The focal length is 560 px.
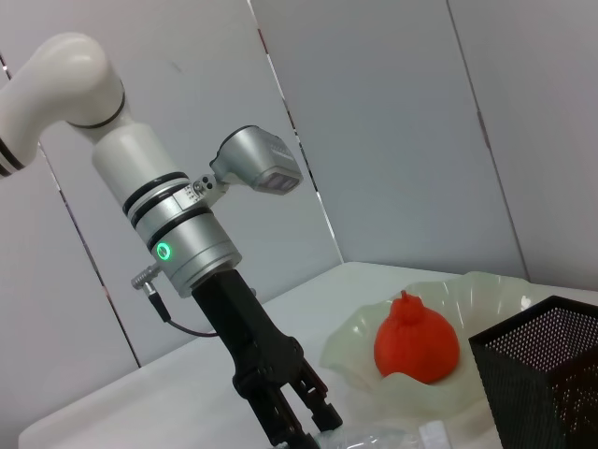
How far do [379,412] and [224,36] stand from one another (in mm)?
682

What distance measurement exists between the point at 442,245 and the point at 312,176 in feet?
0.988

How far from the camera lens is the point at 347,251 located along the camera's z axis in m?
1.032

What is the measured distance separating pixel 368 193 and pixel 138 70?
41.0 centimetres

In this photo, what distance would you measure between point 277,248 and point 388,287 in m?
0.241

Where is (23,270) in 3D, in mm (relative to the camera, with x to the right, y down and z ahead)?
(-409, 65, 830)

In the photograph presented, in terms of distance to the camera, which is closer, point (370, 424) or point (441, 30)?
point (370, 424)

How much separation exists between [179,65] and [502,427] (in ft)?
2.458

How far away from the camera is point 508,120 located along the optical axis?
2.122 feet

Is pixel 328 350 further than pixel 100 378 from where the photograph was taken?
No

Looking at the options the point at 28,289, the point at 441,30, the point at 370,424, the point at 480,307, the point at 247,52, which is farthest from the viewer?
the point at 247,52

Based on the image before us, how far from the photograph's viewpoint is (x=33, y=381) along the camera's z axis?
837 mm

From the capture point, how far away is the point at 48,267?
84.3cm

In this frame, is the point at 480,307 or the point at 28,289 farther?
the point at 28,289

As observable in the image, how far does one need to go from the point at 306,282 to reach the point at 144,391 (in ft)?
1.142

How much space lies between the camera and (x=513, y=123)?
644mm

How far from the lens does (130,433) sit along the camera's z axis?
2.215 feet

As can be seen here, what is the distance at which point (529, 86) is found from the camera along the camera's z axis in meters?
0.610

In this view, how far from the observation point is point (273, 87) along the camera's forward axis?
991 mm

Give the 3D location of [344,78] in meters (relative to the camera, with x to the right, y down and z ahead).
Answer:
(0.058, -0.221, 0.849)

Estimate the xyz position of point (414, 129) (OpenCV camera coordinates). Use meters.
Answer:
(0.149, -0.131, 0.774)

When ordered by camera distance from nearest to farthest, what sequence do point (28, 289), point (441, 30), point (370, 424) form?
point (370, 424) → point (441, 30) → point (28, 289)

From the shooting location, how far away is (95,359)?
0.874 meters
